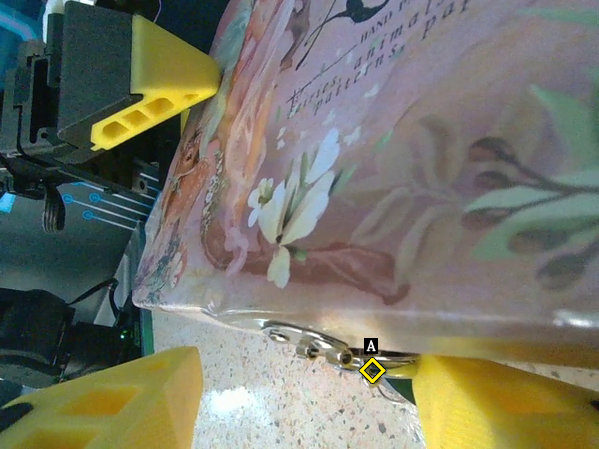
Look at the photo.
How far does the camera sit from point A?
Approximately 7.6 cm.
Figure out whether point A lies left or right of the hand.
Looks like right.
